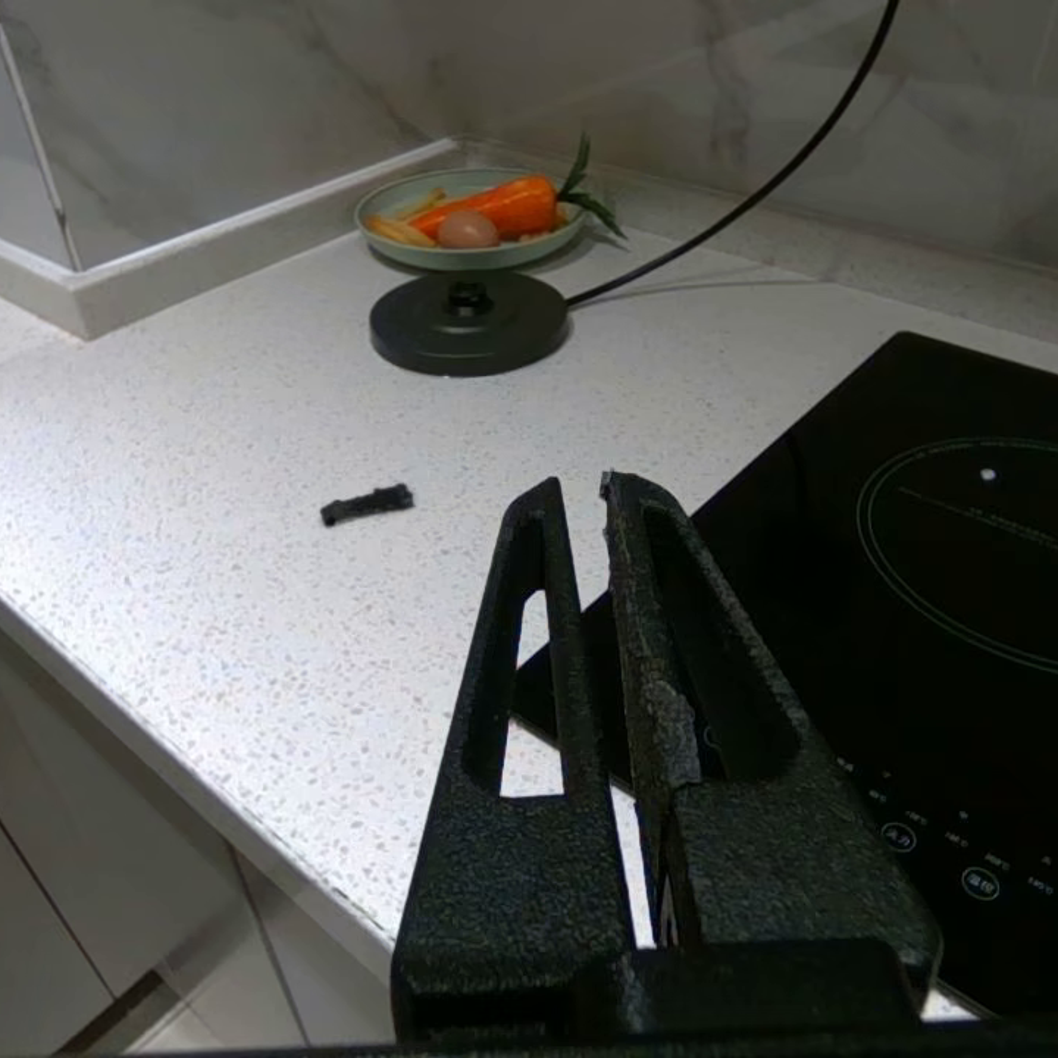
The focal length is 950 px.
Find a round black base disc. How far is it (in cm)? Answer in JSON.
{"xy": [466, 325], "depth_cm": 65.6}
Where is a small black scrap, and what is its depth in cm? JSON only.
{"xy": [381, 501], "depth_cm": 52.1}
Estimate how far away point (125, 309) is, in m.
0.70
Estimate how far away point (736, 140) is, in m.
0.74
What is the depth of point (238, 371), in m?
0.64
